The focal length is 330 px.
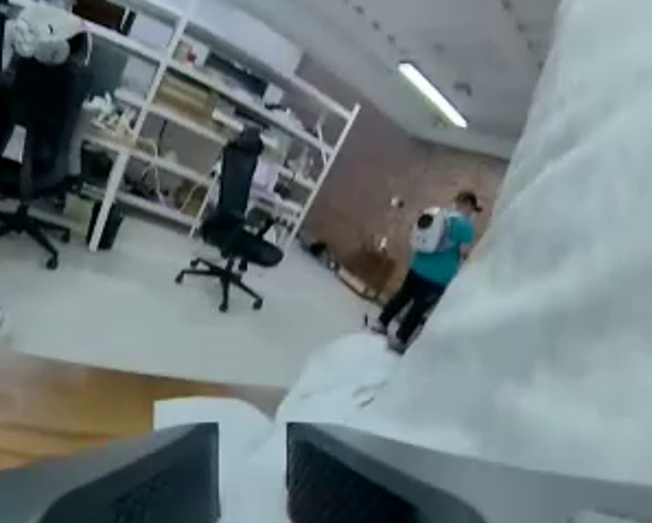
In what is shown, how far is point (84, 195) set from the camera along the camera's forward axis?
1464mm

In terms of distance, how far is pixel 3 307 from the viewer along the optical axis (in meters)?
0.759

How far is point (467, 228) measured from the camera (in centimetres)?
255.4

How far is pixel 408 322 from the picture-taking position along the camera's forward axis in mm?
2561
